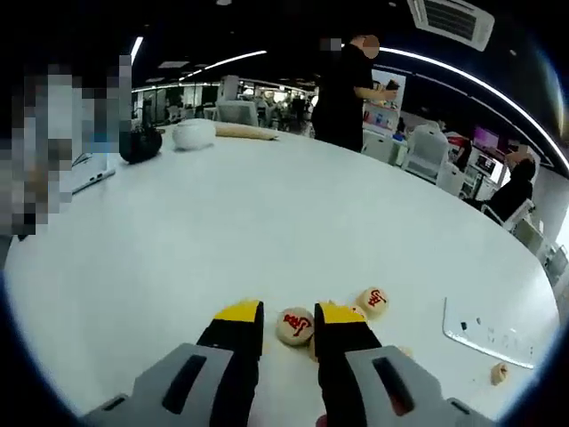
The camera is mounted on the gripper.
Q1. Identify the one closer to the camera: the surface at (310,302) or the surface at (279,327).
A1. the surface at (279,327)

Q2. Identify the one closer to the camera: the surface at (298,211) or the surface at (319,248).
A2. the surface at (319,248)

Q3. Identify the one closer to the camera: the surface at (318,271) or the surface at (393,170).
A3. the surface at (318,271)

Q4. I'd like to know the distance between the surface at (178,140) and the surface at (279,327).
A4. 565 mm

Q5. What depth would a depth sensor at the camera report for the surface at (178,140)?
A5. 463 mm

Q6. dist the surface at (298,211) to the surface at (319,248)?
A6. 76 mm

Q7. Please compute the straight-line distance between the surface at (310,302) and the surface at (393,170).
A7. 579 mm

